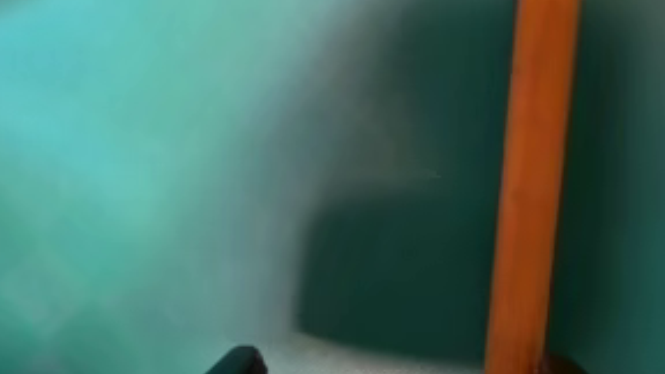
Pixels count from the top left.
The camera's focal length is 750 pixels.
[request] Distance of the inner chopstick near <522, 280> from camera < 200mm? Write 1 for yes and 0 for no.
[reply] 1
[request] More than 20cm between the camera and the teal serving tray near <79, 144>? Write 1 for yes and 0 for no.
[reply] 0
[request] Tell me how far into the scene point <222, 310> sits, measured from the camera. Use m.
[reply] ~0.115m
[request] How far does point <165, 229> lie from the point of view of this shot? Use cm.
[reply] ~11.4cm
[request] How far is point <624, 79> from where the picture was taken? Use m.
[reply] ~0.092m
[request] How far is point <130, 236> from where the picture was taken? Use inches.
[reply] ~4.6in
